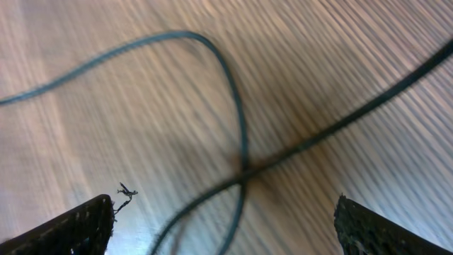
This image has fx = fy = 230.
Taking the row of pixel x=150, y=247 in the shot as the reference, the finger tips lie above it.
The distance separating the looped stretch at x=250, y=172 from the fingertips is 5.2 cm.
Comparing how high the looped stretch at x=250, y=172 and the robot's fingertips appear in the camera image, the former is higher.
